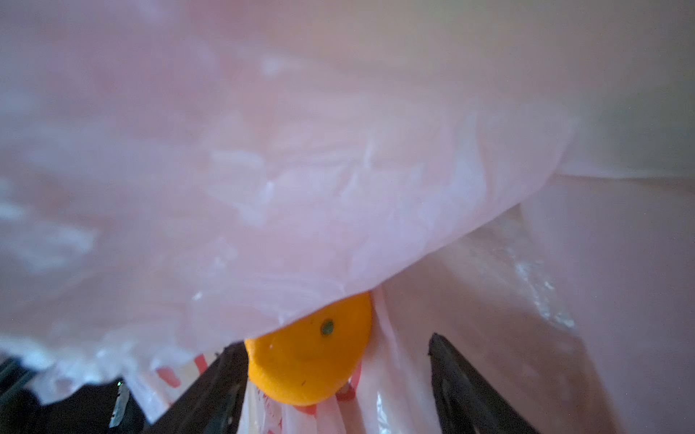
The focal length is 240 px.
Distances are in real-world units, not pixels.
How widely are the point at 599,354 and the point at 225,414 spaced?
140 mm

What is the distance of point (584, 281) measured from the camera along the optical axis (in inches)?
4.09

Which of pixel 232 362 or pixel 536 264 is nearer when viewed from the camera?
pixel 232 362

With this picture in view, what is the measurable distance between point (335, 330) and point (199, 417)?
0.076 meters

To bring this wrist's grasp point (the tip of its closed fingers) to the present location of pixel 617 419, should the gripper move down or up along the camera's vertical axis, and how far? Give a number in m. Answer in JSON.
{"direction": "down", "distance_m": 0.020}

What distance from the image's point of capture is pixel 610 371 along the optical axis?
0.302 ft

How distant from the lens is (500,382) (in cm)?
10.8

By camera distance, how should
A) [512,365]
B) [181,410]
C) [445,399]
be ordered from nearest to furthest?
1. [181,410]
2. [445,399]
3. [512,365]

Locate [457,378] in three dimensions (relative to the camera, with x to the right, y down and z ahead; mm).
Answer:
(35, 47, 73)

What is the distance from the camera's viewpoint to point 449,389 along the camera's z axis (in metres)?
0.079

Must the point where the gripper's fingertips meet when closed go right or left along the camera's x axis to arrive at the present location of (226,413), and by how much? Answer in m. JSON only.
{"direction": "left", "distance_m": 0.036}

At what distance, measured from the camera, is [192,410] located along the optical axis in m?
0.061

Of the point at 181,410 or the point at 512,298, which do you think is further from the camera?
the point at 512,298

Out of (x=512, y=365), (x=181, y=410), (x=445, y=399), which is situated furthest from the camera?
(x=512, y=365)

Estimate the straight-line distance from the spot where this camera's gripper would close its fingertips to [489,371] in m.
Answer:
0.075

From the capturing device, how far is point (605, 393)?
9.1cm

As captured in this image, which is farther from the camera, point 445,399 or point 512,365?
point 512,365

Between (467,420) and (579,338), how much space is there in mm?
64

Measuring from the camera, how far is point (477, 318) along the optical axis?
0.121 metres

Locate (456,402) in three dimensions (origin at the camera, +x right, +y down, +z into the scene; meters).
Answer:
(0.037, 0.057, 0.077)

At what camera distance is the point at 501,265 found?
12.2 centimetres

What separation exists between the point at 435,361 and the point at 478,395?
2.5 cm

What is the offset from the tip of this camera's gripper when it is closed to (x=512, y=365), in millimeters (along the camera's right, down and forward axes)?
(78, 14, 13)

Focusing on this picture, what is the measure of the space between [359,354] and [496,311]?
72mm

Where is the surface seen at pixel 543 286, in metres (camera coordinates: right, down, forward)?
(0.093, 0.033, 0.111)

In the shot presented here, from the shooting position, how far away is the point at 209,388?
6.8cm
